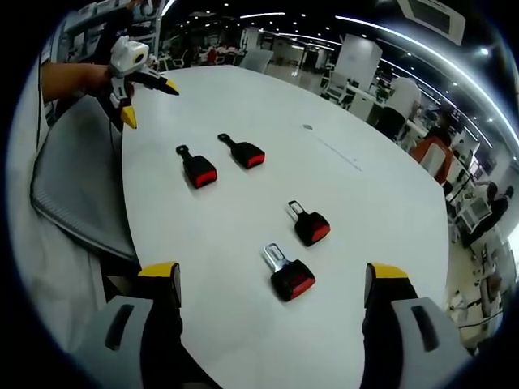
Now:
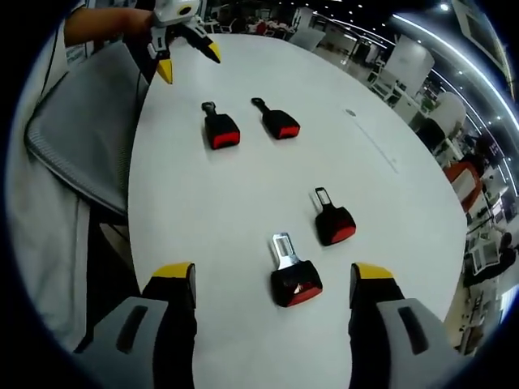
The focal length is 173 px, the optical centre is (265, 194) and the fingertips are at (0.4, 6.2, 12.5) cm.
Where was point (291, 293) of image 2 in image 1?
[290, 289]
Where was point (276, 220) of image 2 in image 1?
[261, 234]
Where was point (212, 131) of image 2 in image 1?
[192, 173]
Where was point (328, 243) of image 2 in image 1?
[309, 243]
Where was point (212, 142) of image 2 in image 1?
[195, 182]
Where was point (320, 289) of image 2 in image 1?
[313, 279]
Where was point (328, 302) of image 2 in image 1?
[323, 290]
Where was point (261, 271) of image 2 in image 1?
[261, 277]
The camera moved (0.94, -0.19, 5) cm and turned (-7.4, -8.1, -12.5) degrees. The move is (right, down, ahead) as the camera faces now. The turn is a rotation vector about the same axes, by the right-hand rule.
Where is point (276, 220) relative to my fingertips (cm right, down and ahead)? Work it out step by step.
Same point in image 1: (261, 234)
Lens distortion: small
With the camera's turn undone = (261, 234) rotated by (7.4, 8.1, 12.5) degrees = (279, 212)
Disparity in y = 212 - 220 = -8 px, too small to triangulate
Depth ≈ 23.0 cm
Right of the camera = (x - centre x) × depth / focal length = (276 - 265) × 23.0 / 173 = 1.5 cm
Down from the camera = (y - centre y) × depth / focal length = (220 - 194) × 23.0 / 173 = 3.5 cm
Offset = (right, down, depth) - fingertips = (1.5, 3.5, 23.0) - (0.4, 6.2, 12.5) = (1.1, -2.7, 10.5) cm
Between the fingers? no
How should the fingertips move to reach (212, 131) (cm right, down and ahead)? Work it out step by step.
Same point in image 1: (192, 173)
Lens distortion: small
With the camera's turn undone = (192, 173) rotated by (7.4, 8.1, 12.5) degrees = (226, 139)
Disparity in x = 226 - 212 = 14 px
Pixels from centre = 226 - 265 = -39 px
Depth = (focal length × move right - pixels from centre × move ahead) / disparity = (173 × 0.94 - (-39) × 5) / 14 = (162.62 - (-195)) / 14 = 357.62 / 14 = 25.5 cm
Right of the camera ≈ -8.4 cm
Down from the camera ≈ -10.1 cm
Offset = (right, down, depth) - fingertips = (-8.4, -10.1, 25.5) - (0.4, 6.2, 12.5) = (-8.8, -16.3, 13.0) cm
Between the fingers? no
